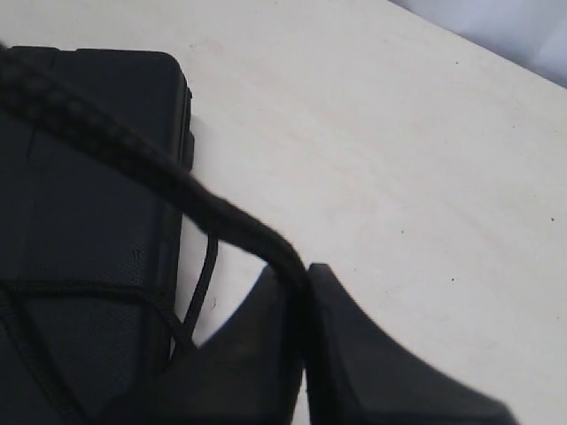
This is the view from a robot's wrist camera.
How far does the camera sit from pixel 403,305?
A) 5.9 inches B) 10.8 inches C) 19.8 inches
B)
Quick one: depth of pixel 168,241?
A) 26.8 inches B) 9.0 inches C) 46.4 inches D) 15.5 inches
B)
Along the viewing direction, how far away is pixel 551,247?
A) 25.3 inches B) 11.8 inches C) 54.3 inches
B)
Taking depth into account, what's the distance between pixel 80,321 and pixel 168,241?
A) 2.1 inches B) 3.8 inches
A)
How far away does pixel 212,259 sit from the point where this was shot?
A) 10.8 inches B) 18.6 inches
A)
